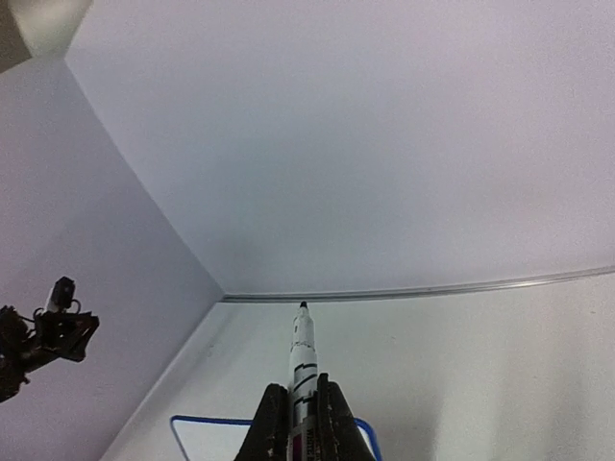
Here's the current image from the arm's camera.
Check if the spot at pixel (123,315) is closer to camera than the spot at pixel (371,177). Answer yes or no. no
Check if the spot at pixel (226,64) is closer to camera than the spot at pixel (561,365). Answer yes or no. no
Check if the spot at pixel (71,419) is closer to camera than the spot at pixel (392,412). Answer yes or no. no
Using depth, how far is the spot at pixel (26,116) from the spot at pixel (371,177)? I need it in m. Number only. 0.883
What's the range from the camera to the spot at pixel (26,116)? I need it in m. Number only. 0.637
